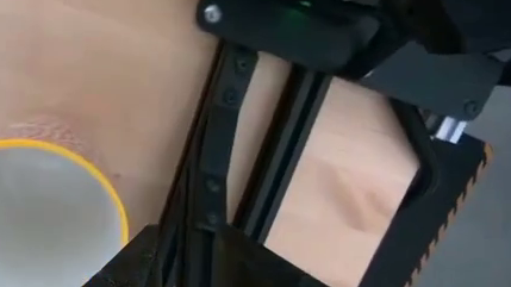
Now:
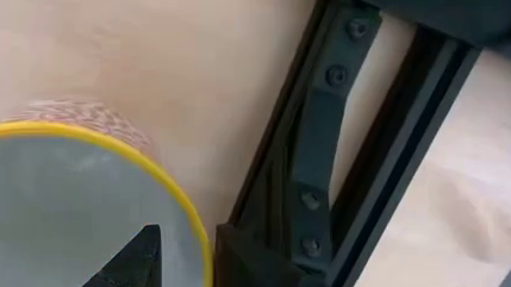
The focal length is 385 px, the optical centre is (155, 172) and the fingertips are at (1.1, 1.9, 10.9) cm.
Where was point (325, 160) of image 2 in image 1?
[225, 155]
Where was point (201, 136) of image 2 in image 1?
[140, 140]
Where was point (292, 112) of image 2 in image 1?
[202, 122]
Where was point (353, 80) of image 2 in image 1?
[242, 99]
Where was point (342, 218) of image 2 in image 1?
[249, 200]
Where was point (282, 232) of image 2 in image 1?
[192, 208]
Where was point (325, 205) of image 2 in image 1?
[223, 187]
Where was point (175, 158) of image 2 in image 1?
[121, 159]
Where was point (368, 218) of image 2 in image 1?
[267, 198]
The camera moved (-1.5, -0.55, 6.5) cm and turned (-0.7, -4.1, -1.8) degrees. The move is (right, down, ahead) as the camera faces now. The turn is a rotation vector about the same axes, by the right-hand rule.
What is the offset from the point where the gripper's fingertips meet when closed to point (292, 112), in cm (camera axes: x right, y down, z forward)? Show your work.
Same point in image 1: (202, 122)
Lens distortion: small
Corrected for the turn = (202, 122) rotated by (0.7, 4.1, 1.8) degrees = (232, 119)
Disparity in x = 232 − 292 = -60 px
Pixels from centre = 232 − 155 = 77 px
Depth = (focal length × move right − pixels from centre × move ahead) ÷ disparity = (385 × (-1.5) − 77 × 6.5) ÷ (-60) = (-577.5 − 500.5) ÷ (-60) = -1078 ÷ (-60) = 18.0 cm
Right of the camera = (x − centre x) × depth ÷ focal length = (292 − 155) × 18.0 ÷ 385 = 6.4 cm
Down from the camera = (y − centre y) × depth ÷ focal length = (112 − 172) × 18.0 ÷ 385 = -2.8 cm
From the fingertips = (right, down, depth) − fingertips = (6.4, -2.8, 18.0) − (1.1, 1.9, 10.9) = (5.3, -4.7, 7.1) cm
Would closing now pinch that exact spot? no
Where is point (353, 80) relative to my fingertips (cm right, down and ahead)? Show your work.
Same point in image 1: (242, 99)
Lens distortion: small
Corrected for the turn = (242, 99) rotated by (0.7, 4.1, 1.8) degrees = (274, 96)
Disparity in x = 274 − 353 = -79 px
Pixels from centre = 274 − 155 = 119 px
Depth = (focal length × move right − pixels from centre × move ahead) ÷ disparity = (385 × (-1.5) − 119 × 6.5) ÷ (-79) = (-577.5 − 773.5) ÷ (-79) = -1351 ÷ (-79) = 17.1 cm
Right of the camera = (x − centre x) × depth ÷ focal length = (353 − 155) × 17.1 ÷ 385 = 8.8 cm
Down from the camera = (y − centre y) × depth ÷ focal length = (80 − 172) × 17.1 ÷ 385 = -4.1 cm
From the fingertips = (right, down, depth) − fingertips = (8.8, -4.1, 17.1) − (1.1, 1.9, 10.9) = (7.7, -6.0, 6.2) cm
Would closing now pinch that exact spot? no
